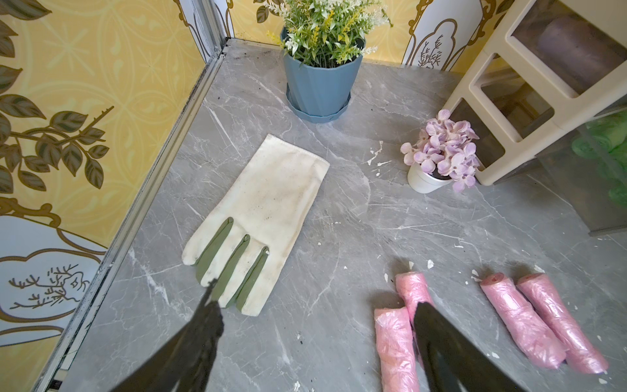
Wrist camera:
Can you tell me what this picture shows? A grey marble-patterned surface holds a cream and green glove, several shiny pink rolls and two potted flowering plants, with ornate yellow panels behind and dark gripper fingers at the bottom edge.
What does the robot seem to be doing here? It seems to be reaching toward the pink rolls, perhaps to pick up or tidy them.
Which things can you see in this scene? I can see a glove, pink rolls, two potted flowering plants, a pale rack, part of a clear container with something green in it, patterned yellow panels and dark gripper fingers.
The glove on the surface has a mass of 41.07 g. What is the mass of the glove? The glove has a mass of 41.07 g.
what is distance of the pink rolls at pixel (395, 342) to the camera 25.7 centimetres
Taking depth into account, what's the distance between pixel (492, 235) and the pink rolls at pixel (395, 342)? 23.3 centimetres
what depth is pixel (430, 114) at 45.8 centimetres
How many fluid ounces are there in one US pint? There are 16 US fluid ounces in one US pint.
